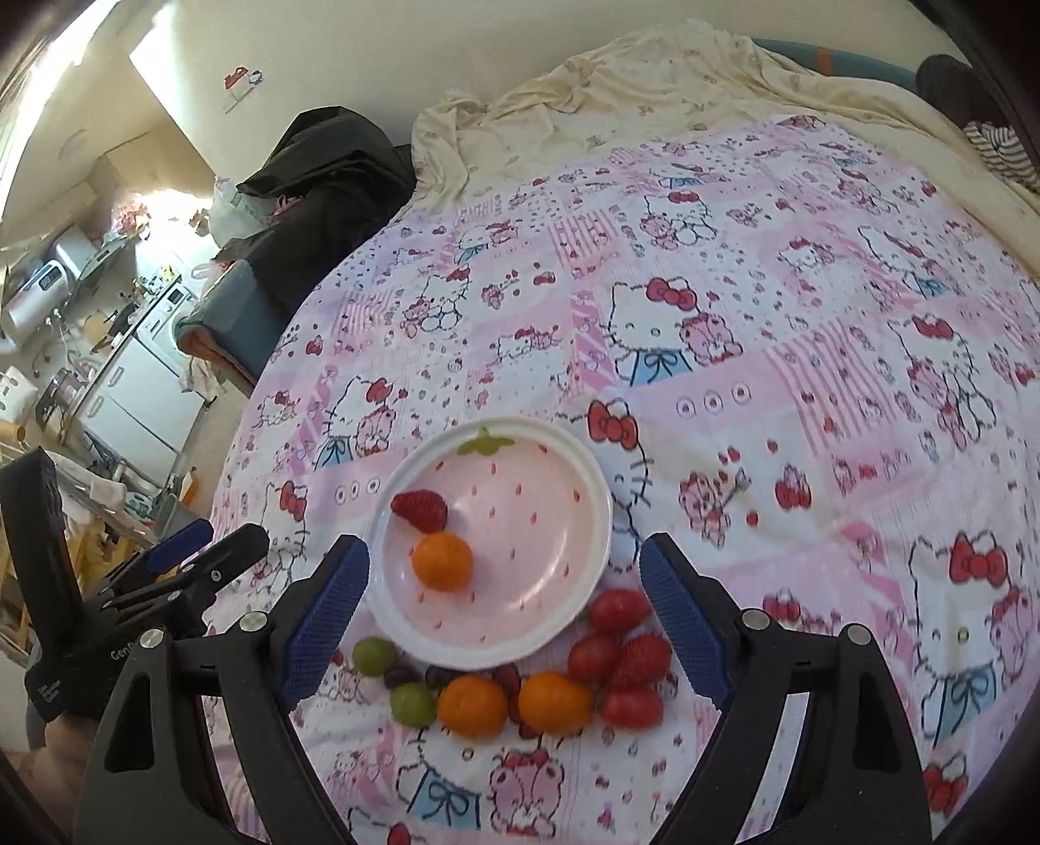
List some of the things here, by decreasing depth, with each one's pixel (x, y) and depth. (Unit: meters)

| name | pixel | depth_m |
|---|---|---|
| white plastic bag | [233, 214] | 0.836 |
| white plastic bag | [208, 272] | 0.761 |
| red strawberry | [424, 509] | 0.302 |
| pink strawberry plate | [532, 506] | 0.302 |
| orange fruit | [442, 561] | 0.264 |
| green grape | [372, 656] | 0.244 |
| dark blueberry | [398, 675] | 0.237 |
| dark blueberry | [436, 677] | 0.229 |
| green grape | [412, 704] | 0.216 |
| red tomato | [615, 611] | 0.207 |
| orange fruit | [472, 706] | 0.196 |
| red tomato | [593, 659] | 0.193 |
| red strawberry | [645, 658] | 0.181 |
| orange fruit | [554, 703] | 0.180 |
| red tomato | [634, 708] | 0.168 |

